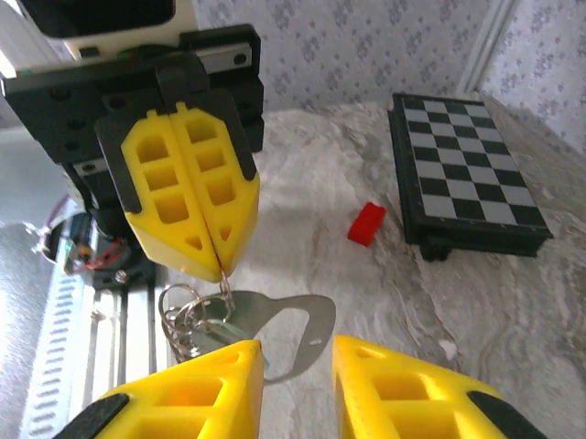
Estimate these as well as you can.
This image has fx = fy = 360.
### Where should a text box go to avoid covering the chessboard at x=467, y=198, right or left?
A) left B) right
A

### Which side of the frame should the arm head for if it wants to avoid the chessboard at x=467, y=198: left or right?
A) right B) left
B

